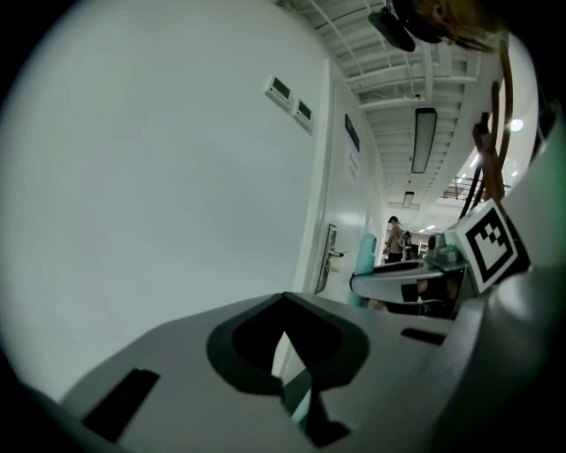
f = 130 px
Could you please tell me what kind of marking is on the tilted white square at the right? A black-and-white fiducial marker pattern
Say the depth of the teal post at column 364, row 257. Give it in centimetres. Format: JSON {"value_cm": 14.9}
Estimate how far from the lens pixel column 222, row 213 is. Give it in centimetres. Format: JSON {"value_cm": 25.0}
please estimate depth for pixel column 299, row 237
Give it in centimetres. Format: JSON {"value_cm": 43.9}
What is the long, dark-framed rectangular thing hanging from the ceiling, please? A ceiling light fixture
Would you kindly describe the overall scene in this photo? This is a wide-angle view of a bright indoor space with white walls and a white ceiling, with parts of a gripper in the foreground. A closed white door is set in the wall, and equipment and cables are on the right. A person is standing in the background.
